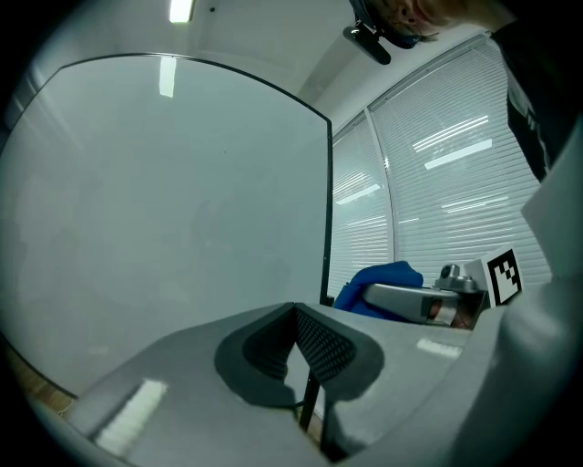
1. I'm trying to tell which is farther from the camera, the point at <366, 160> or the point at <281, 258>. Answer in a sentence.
The point at <366, 160> is more distant.
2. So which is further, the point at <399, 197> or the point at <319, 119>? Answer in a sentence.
The point at <399, 197> is the more distant one.
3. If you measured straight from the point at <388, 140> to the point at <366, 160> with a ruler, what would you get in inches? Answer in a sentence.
It comes to 7.2 inches.
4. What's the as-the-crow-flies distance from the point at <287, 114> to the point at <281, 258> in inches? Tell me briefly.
13.8 inches
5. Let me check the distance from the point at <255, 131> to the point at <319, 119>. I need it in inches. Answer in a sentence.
I get 8.7 inches.
